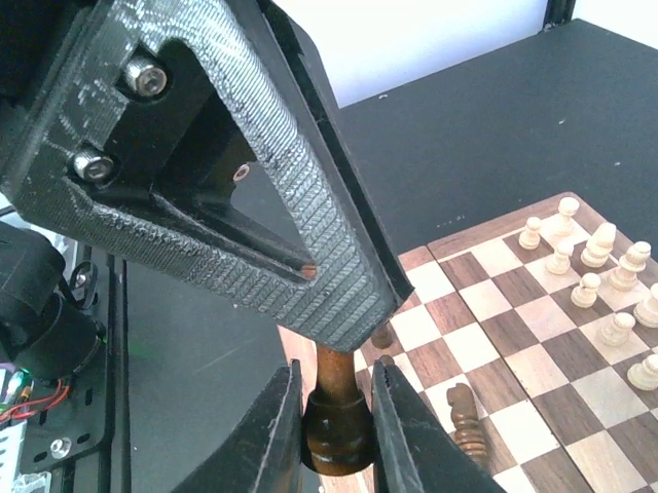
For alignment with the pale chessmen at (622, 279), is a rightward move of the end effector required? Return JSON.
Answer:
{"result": true}
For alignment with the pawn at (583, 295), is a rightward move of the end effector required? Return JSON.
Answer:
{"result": true}
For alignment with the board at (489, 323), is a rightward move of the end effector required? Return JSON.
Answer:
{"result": true}
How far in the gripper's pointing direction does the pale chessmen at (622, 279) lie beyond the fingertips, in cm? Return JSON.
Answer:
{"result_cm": 18.0}
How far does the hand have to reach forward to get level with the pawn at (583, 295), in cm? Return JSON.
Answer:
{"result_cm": 17.2}
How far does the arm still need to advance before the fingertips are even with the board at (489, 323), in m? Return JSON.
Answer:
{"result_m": 0.172}
